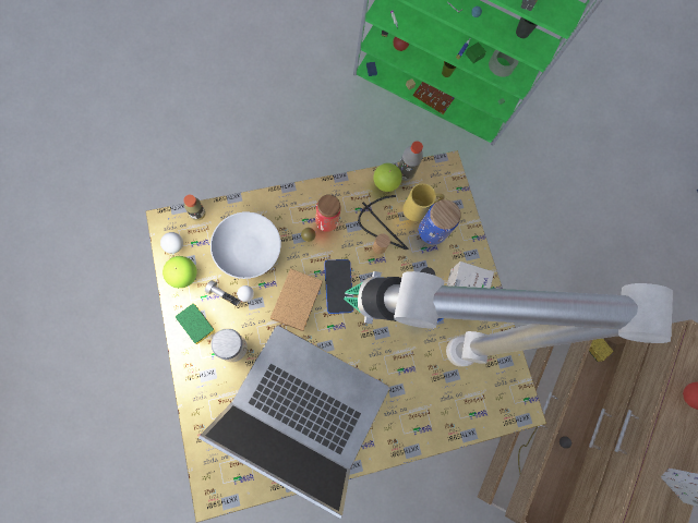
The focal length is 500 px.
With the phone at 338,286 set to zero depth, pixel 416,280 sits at -0.68 m.
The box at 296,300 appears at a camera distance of 1.32 m.
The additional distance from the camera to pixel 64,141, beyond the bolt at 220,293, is 1.02 m.
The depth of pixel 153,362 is 2.11 m.
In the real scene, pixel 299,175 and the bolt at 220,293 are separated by 1.18 m, point to point.
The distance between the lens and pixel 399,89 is 2.53 m.
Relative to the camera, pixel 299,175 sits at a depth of 2.38 m.
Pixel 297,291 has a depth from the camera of 1.33 m.
